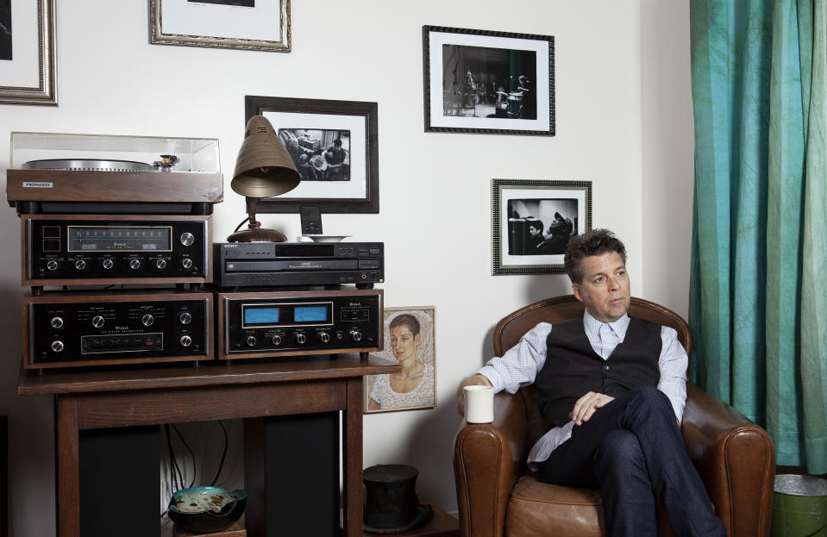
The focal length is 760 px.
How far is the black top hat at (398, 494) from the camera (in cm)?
249.0
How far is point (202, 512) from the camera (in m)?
2.123
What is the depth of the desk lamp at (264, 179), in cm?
217.0
